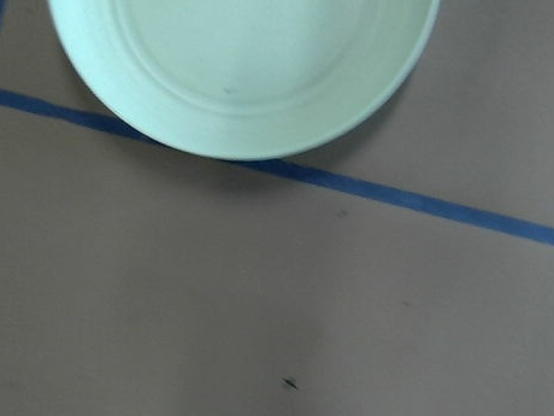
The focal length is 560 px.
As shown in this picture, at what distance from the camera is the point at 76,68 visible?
329 millimetres

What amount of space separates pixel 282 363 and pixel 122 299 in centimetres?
10.6

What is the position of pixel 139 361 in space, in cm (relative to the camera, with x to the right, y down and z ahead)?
(-8.5, 9.4, 34.4)

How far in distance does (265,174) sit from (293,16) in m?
0.10

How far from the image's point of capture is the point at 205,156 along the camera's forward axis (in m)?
0.34

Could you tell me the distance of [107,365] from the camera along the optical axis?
345 millimetres

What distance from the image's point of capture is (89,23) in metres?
0.34

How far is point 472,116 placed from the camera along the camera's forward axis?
33.1 cm

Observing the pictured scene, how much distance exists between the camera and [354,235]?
0.34m

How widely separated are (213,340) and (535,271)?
0.646 ft

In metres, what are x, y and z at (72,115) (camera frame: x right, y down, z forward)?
(-0.128, -0.058, 0.355)

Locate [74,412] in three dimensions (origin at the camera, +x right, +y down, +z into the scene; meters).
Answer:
(-0.125, 0.126, 0.346)

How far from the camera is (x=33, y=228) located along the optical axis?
35.4cm

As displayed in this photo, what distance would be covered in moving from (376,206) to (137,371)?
0.18m

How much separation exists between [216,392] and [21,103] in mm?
218

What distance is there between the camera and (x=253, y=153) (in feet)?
1.03

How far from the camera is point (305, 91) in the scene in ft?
1.09

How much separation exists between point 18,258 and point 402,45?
0.877 ft
